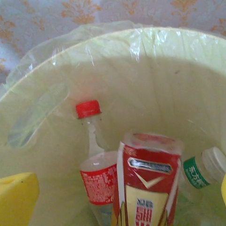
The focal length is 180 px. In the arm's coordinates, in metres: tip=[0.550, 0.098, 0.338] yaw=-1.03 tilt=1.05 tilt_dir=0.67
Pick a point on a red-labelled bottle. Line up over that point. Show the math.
Red-labelled bottle: at (100, 182)
Going straight down, the gripper lands at: (148, 200)
Gap right in the image ≈ -0.062 m
Gap up in the image ≈ 0.028 m
Image right, in the arm's axes = (cos(yaw), sin(yaw)) = (cos(-1.03), sin(-1.03)) = (0.515, -0.857)
Image up, in the arm's axes = (-sin(yaw), cos(yaw)) = (0.857, 0.515)
Move = gap right × image right + gap up × image up = -0.062 × (0.515, -0.857) + 0.028 × (0.857, 0.515) = (-0.008, 0.068) m
Goal = tip + move = (0.550, 0.098) + (-0.008, 0.068) = (0.542, 0.166) m
Distance to move = √((-0.008)² + 0.068²) = 0.068 m
Lined up to begin with (within 0.02 m)? 0.068 ≥ 0.02, so no
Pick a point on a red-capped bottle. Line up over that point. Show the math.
Red-capped bottle: at (92, 156)
Going straight down, the gripper lands at: (148, 200)
Gap right in the image ≈ -0.074 m
Gap up in the image ≈ 0.060 m
Image right, in the arm's axes = (cos(yaw), sin(yaw)) = (cos(-1.03), sin(-1.03)) = (0.515, -0.857)
Image up, in the arm's axes = (-sin(yaw), cos(yaw)) = (0.857, 0.515)
Move = gap right × image right + gap up × image up = -0.074 × (0.515, -0.857) + 0.060 × (0.857, 0.515) = (0.013, 0.094) m
Goal = tip + move = (0.550, 0.098) + (0.013, 0.094) = (0.563, 0.192) m
Distance to move = √(0.013² + 0.094²) = 0.095 m
Lined up to begin with (within 0.02 m)? 0.095 ≥ 0.02, so no
